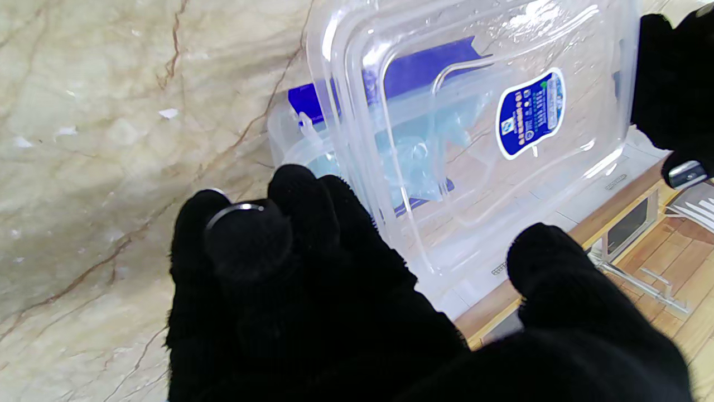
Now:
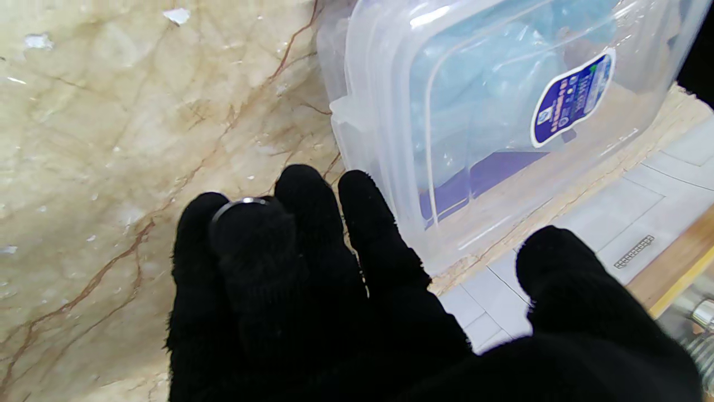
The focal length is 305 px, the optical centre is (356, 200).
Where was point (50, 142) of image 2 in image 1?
[63, 190]
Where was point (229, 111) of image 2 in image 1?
[198, 168]
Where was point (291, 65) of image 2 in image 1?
[248, 139]
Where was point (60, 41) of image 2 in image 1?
[83, 130]
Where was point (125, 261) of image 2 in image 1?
[104, 266]
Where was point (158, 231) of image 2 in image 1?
[132, 246]
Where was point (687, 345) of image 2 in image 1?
hidden
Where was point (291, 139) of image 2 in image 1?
[243, 184]
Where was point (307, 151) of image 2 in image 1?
[254, 191]
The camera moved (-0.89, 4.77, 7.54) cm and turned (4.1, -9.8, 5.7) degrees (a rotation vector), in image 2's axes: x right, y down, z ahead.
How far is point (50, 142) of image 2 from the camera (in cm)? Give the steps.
In image 1: (63, 190)
Lens distortion: small
Corrected for the turn = (63, 190) rotated by (-4.1, 9.8, -5.7) degrees = (150, 235)
Shift in x = 150 − 50 = 100 px
Pixels from centre = 150 − 356 = -206 px
Depth = (focal length × move right − pixels from centre × move ahead) ÷ shift = (305 × (-0.89) − (-206) × 7.54) ÷ 100 = (-271.45 − (-1553.24)) ÷ 100 = 1281.79 ÷ 100 = 12.8 cm
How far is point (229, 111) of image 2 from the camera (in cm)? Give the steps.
In image 1: (198, 168)
Lens distortion: small
Corrected for the turn = (198, 168) rotated by (-4.1, 9.8, -5.7) degrees = (259, 204)
Shift in y = 204 − 111 = 93 px
Pixels from centre = 204 − 200 = 4 px
Depth = (focal length × move down − pixels from centre × move ahead) ÷ shift = (305 × 4.77 − 4 × 7.54) ÷ 93 = (1454.85 − 30.16) ÷ 93 = 1424.69 ÷ 93 = 15.3 cm
